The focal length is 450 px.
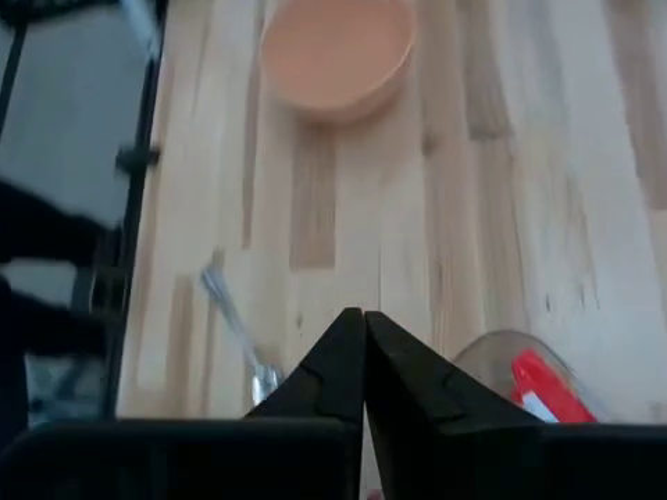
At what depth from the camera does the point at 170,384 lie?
44.5cm

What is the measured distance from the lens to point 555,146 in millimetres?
409

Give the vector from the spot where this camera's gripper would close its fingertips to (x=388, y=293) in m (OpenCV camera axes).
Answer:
(0.042, 0.021, 0.304)

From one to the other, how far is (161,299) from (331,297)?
7.37 inches

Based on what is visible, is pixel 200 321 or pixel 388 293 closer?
pixel 388 293

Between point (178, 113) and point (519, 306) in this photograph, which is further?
point (178, 113)

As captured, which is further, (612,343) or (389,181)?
(389,181)

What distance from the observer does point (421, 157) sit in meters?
0.441

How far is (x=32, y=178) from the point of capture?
5.577 ft

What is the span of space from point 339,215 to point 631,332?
26.3cm

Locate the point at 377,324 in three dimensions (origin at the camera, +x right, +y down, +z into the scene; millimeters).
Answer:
(9, 16, 95)

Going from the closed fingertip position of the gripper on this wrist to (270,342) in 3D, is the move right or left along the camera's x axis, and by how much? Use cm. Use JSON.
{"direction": "left", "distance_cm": 6.8}

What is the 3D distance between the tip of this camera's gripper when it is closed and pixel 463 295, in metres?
0.305

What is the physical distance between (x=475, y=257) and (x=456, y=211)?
0.153 ft

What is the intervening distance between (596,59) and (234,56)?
0.388 meters

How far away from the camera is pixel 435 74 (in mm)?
463

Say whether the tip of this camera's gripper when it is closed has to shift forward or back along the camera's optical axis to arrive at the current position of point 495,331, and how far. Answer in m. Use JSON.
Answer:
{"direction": "forward", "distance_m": 0.270}

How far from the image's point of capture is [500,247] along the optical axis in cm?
39.8

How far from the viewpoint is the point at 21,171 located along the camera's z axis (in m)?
1.723

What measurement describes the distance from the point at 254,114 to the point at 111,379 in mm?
326

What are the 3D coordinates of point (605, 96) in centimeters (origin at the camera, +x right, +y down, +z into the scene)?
(24.4, -13.8, 40.9)

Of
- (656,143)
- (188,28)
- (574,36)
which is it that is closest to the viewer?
(656,143)

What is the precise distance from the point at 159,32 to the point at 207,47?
0.080 metres

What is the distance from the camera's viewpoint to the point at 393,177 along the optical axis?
44.3 cm

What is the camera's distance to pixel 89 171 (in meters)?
1.634

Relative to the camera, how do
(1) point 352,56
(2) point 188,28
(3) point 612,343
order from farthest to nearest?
(2) point 188,28 > (1) point 352,56 > (3) point 612,343

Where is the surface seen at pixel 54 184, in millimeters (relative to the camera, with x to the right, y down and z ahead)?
(-1051, -248, 1665)
